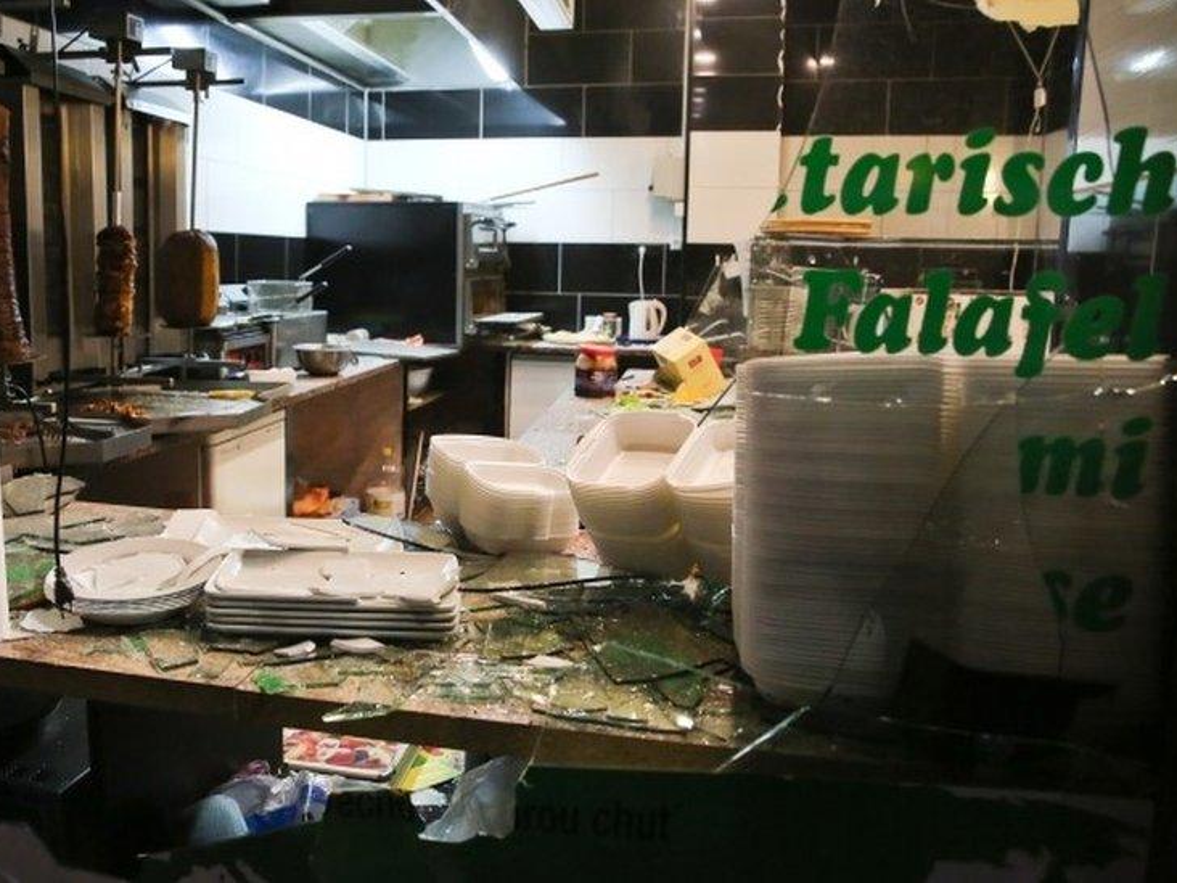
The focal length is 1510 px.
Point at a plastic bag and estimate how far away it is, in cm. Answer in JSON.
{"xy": [277, 796], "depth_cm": 197.6}
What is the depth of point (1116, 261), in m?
1.295
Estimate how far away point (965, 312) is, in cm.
128.8
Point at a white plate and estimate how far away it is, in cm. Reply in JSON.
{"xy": [335, 621], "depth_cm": 154.4}
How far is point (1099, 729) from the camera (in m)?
1.276
